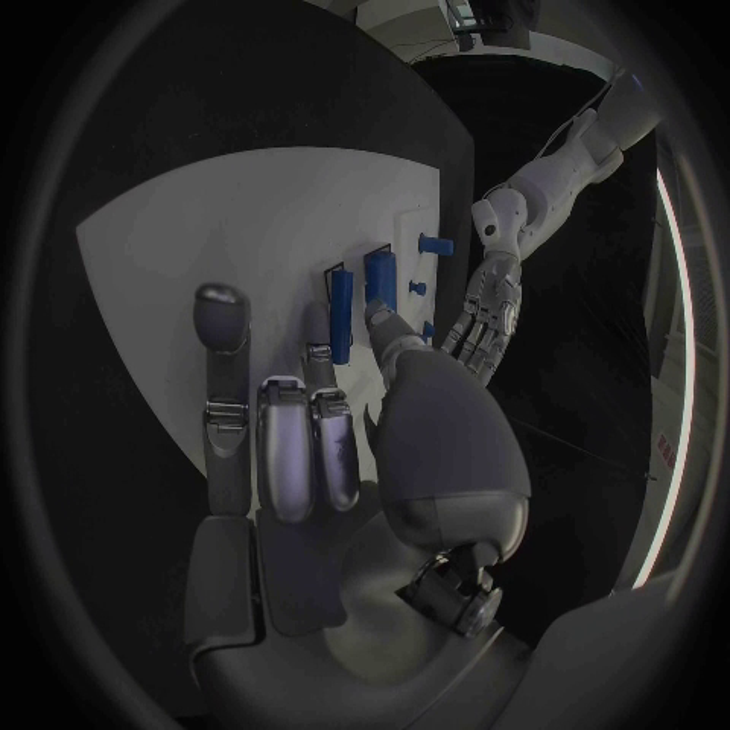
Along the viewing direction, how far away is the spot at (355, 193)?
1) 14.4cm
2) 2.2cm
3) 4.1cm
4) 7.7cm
1

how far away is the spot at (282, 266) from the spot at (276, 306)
2.0cm

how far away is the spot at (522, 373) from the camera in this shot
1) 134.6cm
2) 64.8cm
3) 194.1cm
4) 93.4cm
2

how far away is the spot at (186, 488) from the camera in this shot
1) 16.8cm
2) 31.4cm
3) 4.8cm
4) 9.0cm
4

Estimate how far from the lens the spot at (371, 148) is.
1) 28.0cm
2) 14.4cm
2

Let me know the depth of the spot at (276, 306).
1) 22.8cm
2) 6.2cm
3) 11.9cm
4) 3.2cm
3

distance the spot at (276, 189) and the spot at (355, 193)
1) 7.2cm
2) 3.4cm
1

